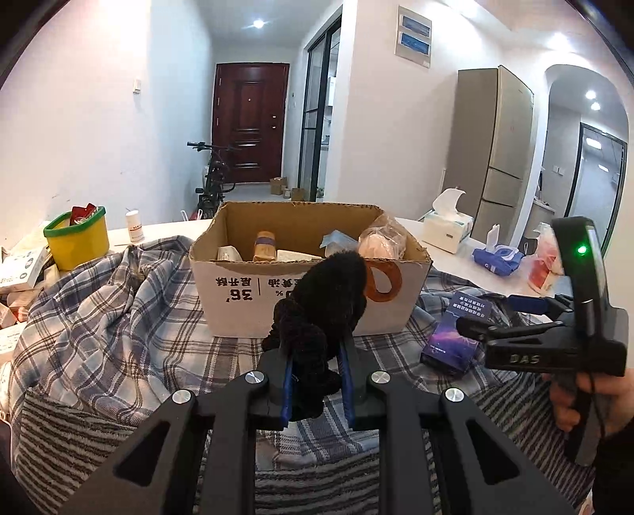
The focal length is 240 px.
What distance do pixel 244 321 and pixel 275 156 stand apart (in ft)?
13.428

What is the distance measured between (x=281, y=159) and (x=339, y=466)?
424.1cm

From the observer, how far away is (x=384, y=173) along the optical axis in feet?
5.343

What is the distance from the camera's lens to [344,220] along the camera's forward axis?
0.308 meters

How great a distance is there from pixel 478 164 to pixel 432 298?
5.548 ft

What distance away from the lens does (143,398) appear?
5.21 inches

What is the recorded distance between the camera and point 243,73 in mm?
2844

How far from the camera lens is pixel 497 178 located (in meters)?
1.302

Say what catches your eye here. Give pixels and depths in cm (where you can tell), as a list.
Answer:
- yellow tub [79,238]
- brown roll [266,246]: 23.9 cm
- black fuzzy cloth [317,313]: 10.5 cm
- carton [238,301]: 20.4 cm
- bagged bun [380,242]: 23.7 cm
- plaid shirt [119,317]: 20.8 cm

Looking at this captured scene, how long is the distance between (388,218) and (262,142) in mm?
3984

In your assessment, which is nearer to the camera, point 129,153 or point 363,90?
point 129,153

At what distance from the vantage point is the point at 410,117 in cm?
143.2

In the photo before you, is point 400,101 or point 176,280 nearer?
point 176,280

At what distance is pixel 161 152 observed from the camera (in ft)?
4.353

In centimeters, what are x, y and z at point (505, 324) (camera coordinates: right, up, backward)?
(23.5, -7.1, -23.0)

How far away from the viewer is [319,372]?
0.094m

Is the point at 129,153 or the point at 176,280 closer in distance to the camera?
the point at 176,280

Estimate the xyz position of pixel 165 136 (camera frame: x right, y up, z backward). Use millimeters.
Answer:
(-1108, 958, -1335)
